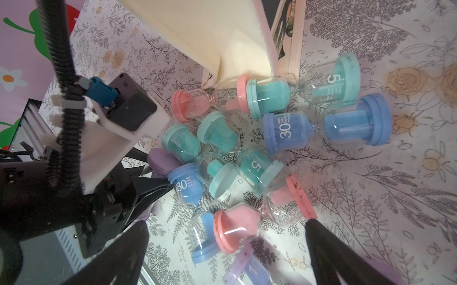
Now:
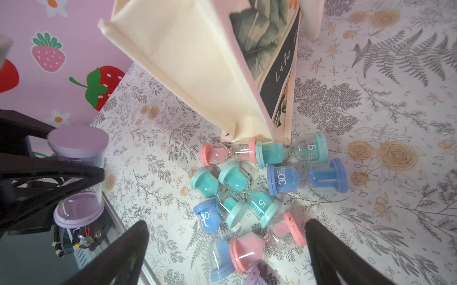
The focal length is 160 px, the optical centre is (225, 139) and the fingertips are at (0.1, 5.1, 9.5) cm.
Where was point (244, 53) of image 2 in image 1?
out of view
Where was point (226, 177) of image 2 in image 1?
[208, 134]
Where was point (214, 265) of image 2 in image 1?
[195, 243]
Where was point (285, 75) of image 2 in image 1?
out of view
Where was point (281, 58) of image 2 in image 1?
out of view
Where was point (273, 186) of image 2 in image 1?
[273, 141]
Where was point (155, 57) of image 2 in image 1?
out of view
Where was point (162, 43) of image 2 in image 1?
out of view
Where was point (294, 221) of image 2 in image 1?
[302, 189]
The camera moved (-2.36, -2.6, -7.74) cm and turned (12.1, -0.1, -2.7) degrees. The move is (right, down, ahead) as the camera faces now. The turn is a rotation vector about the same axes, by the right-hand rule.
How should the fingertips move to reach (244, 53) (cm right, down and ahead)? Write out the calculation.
In image 1: out of view, so can't triangulate
Depth by eye ~ 12.9 cm
Right of the camera ~ 1.5 cm
Down from the camera ~ -6.5 cm
From the fingertips = (right, down, depth) - fingertips = (1.5, -6.5, 12.9) - (0.1, 5.1, 9.5) = (1.4, -11.6, 3.4) cm
If I closed now, would that point be between the fingertips? no
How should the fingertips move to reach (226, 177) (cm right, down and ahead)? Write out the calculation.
In image 1: (208, 134)
Lens distortion: small
Corrected for the turn = (208, 134) rotated by (-12.1, 0.1, 2.7) degrees = (207, 167)
Shift in x = 207 - 226 = -19 px
Pixels from centre = 207 - 225 = -18 px
Depth = (focal length * move right - pixels from centre * move ahead) / shift = (160 * (-2.36) - (-18) * (-7.74)) / (-19) = (-377.6 - 139.32) / (-19) = -516.92 / (-19) = 27.2 cm
Right of the camera ~ 0.2 cm
Down from the camera ~ 6.0 cm
From the fingertips = (right, down, depth) - fingertips = (0.2, 6.0, 27.2) - (0.1, 5.1, 9.5) = (0.1, 0.9, 17.7) cm
If I closed now, would that point be between the fingertips? no
